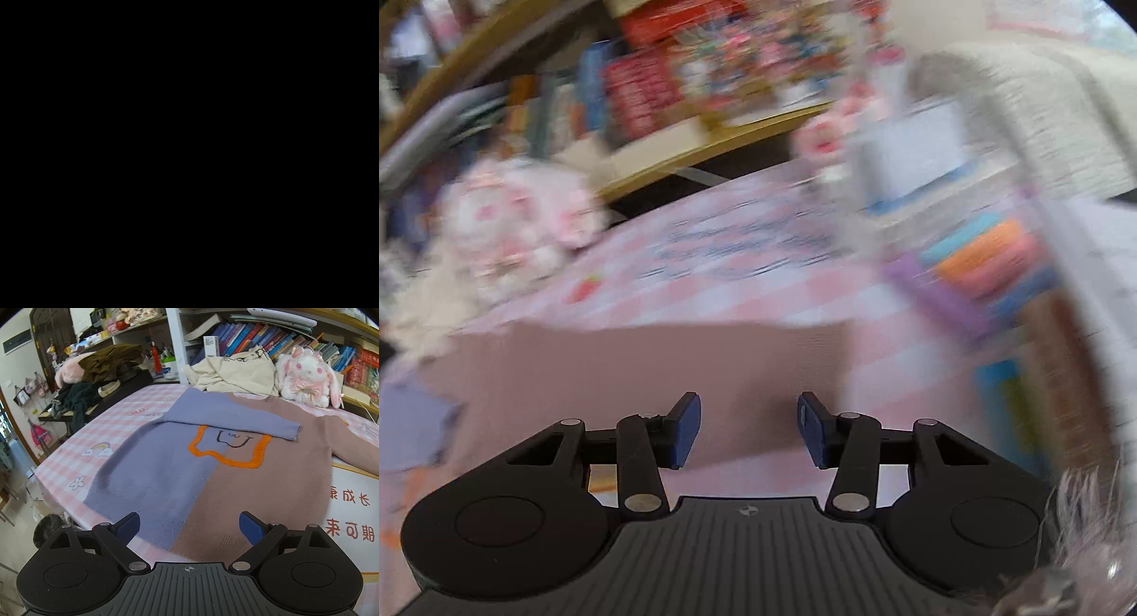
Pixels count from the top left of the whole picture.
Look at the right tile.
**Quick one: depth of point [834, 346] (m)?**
Estimated at 0.190 metres.

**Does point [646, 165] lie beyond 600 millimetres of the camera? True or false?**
False.

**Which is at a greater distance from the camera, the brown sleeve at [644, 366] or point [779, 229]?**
The more distant is point [779, 229].

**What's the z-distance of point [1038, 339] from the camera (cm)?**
Around 12.0 centimetres.

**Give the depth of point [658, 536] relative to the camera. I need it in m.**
About 0.048 metres from the camera.

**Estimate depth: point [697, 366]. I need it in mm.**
Estimated at 214 millimetres.

